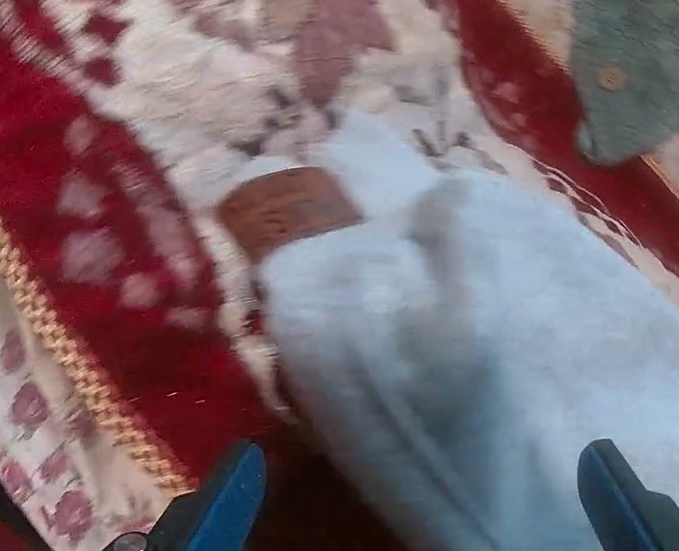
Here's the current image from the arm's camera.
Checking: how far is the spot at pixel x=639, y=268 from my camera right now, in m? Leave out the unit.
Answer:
0.333
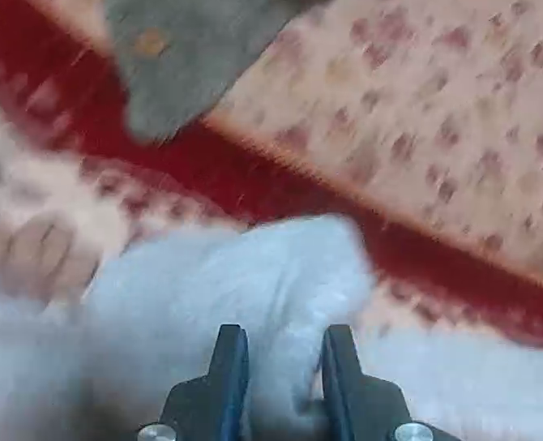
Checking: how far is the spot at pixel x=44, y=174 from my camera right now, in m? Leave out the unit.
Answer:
0.374
